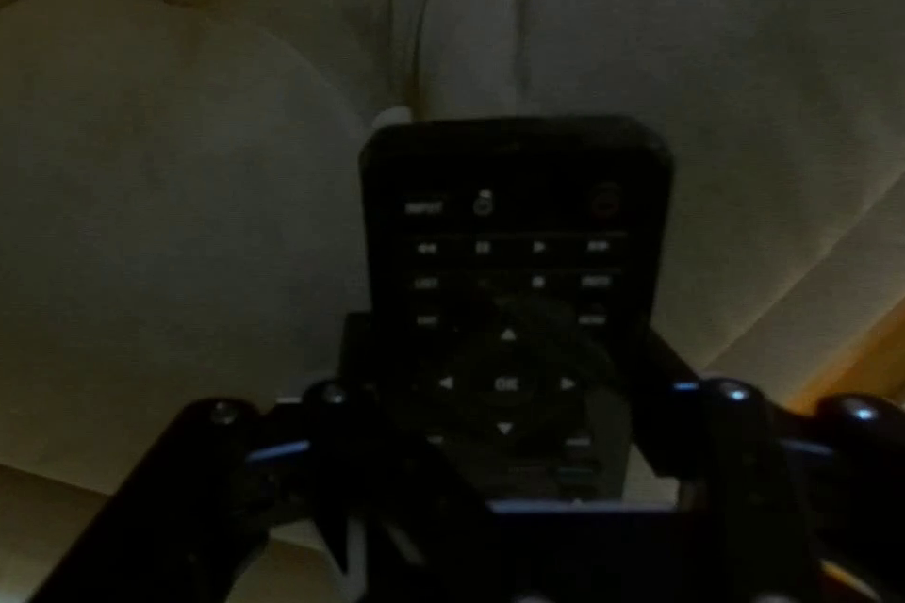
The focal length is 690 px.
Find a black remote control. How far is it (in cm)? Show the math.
Position in the image: (518, 201)
Opposite edges: (371, 289), (645, 315)
Apparent size = √((645 - 371)² + (315 - 289)²) = 275 px
Physical size ≈ 5.7 cm
Depth = focal length × physical size / apparent size = 690 × 5.7 / 275 = 14.3 cm
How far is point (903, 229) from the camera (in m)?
0.21
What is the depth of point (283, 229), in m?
0.21
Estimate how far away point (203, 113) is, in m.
0.23
